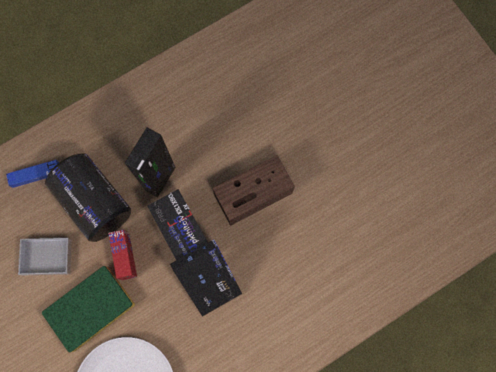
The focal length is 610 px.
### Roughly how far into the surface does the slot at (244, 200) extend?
16 mm

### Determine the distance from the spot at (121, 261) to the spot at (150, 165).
152 mm

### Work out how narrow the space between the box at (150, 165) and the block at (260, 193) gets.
72 mm

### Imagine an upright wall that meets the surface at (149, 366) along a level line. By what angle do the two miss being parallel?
90 deg

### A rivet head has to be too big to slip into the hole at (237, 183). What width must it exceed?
10 mm

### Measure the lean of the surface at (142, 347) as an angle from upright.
52 deg

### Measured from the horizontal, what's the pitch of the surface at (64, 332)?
0 deg

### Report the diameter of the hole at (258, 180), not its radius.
9 mm

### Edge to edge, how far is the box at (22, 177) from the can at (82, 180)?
11 mm

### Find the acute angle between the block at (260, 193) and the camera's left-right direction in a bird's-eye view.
28 deg

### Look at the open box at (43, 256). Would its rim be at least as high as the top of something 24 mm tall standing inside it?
Nope

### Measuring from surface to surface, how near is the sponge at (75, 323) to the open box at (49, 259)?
24 mm

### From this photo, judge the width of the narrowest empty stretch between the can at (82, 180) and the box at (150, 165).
32 mm

